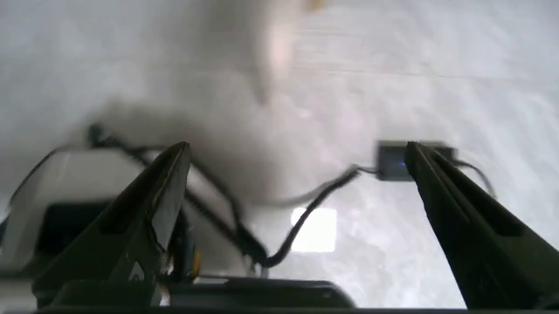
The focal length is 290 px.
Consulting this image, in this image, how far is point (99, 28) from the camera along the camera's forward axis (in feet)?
2.526

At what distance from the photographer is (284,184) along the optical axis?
30.06 inches

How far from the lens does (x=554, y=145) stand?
773 millimetres

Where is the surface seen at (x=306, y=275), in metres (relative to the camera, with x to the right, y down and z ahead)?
(0.073, 0.314, 0.753)

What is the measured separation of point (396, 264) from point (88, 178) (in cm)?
75.3

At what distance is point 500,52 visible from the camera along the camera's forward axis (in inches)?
29.90

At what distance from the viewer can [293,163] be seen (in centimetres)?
76.2

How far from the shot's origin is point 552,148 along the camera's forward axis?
2.537ft

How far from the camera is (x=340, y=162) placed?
76.2cm

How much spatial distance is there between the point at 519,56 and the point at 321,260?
761 mm

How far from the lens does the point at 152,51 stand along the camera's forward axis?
2.522 ft

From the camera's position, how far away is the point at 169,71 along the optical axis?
0.767m

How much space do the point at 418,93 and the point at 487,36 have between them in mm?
240

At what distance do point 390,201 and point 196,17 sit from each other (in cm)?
71.8

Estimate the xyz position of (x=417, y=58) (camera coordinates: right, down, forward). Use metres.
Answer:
(0.374, -0.262, 0.763)

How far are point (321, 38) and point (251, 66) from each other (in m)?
0.204

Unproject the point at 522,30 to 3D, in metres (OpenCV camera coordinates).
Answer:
(0.653, -0.338, 0.758)

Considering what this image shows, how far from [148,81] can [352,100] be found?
552 mm
